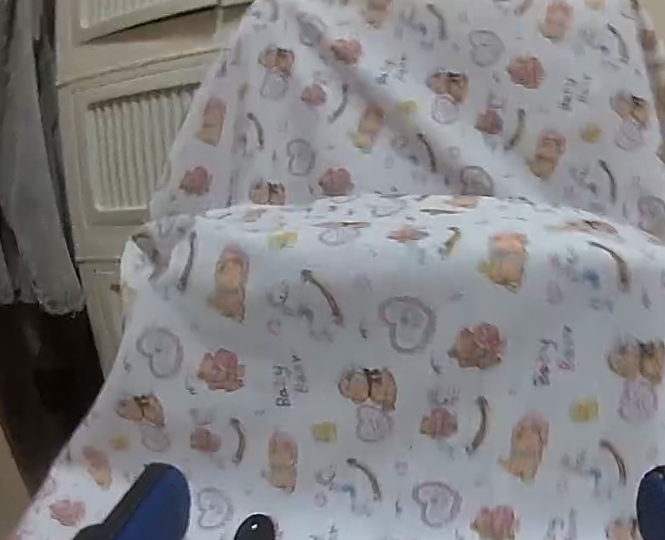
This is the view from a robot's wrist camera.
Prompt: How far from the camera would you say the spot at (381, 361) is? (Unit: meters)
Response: ~0.317 m

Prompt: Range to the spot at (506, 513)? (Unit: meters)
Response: ~0.315 m

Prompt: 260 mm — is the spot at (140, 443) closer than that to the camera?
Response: No

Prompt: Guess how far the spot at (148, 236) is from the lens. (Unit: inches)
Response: ~16.6 in

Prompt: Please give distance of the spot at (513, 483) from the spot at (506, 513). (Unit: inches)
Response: ~1.0 in

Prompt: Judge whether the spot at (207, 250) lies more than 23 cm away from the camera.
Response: Yes

